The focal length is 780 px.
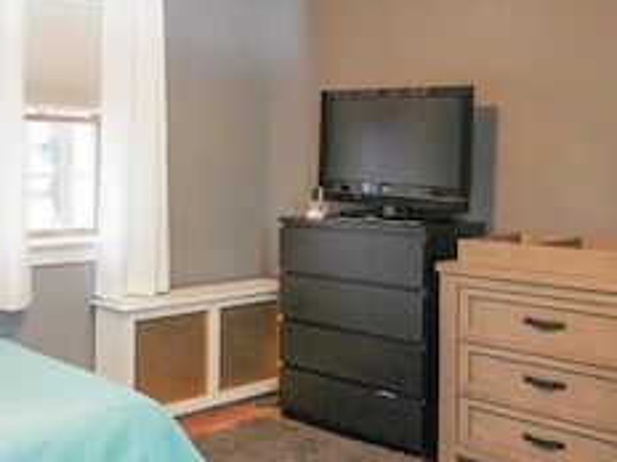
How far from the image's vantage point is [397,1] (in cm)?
420

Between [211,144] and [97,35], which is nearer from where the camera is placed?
[97,35]

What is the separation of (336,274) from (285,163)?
3.67ft

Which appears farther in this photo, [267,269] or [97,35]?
[267,269]

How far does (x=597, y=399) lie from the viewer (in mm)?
3241

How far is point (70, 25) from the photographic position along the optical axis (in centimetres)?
366

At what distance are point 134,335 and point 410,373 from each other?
1270 millimetres

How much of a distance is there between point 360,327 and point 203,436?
886 millimetres

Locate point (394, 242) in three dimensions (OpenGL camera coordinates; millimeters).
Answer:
(351, -39, -3684)

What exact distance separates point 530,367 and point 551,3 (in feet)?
5.27

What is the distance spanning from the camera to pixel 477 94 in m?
4.01

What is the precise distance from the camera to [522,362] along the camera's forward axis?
340 cm

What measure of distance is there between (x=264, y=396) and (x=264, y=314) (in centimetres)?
45

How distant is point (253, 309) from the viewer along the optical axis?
14.4 feet

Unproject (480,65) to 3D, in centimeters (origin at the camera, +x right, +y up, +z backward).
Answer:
(79, 81, -398)

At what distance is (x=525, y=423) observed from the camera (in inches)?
134

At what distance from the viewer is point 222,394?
420cm

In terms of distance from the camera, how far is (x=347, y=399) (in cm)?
386

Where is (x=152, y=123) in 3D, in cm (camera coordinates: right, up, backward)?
(-80, 55, -389)

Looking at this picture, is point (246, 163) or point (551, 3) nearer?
point (551, 3)

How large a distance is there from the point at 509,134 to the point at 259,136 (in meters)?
1.47
